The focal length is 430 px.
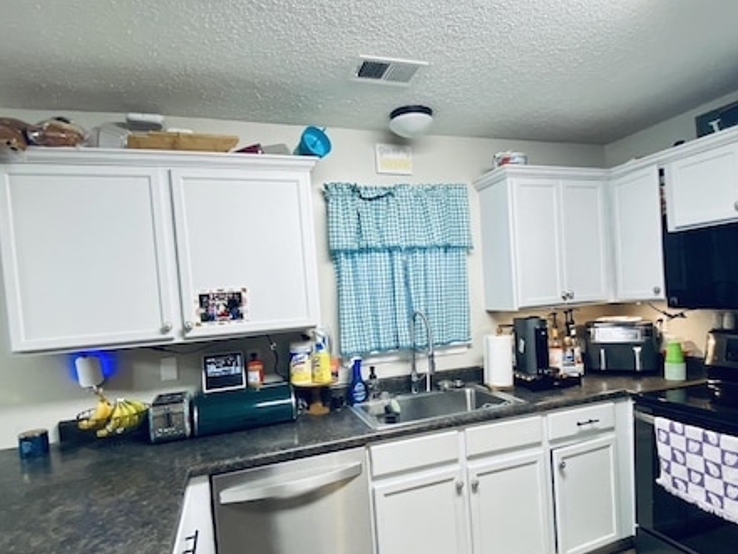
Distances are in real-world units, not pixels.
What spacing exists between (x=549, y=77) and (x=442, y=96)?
487 mm

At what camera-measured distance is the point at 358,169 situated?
249cm

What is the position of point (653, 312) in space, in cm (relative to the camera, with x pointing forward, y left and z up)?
(269, -183, -23)

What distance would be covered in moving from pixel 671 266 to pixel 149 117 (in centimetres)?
269

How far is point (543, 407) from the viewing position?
1974mm

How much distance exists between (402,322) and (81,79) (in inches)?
71.1

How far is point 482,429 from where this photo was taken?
189 centimetres

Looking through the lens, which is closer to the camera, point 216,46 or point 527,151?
point 216,46

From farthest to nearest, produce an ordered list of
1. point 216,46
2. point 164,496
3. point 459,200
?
point 459,200
point 216,46
point 164,496

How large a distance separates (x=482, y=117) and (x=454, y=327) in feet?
3.91

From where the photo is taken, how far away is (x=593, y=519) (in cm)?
205

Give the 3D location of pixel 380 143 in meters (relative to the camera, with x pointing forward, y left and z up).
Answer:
(2.52, -0.08, 0.75)

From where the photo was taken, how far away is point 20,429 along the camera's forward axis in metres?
1.95

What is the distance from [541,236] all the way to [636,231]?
1.82ft

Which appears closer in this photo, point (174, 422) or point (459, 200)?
point (174, 422)

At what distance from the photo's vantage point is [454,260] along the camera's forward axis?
2608mm

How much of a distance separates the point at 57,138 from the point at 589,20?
2.03 meters

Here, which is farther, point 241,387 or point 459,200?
point 459,200

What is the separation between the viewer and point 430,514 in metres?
1.80

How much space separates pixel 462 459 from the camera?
186cm

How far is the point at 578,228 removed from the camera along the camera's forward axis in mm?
2594

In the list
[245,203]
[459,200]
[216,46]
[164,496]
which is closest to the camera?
[164,496]

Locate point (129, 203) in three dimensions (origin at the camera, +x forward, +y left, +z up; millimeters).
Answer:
(1847, 975, 292)
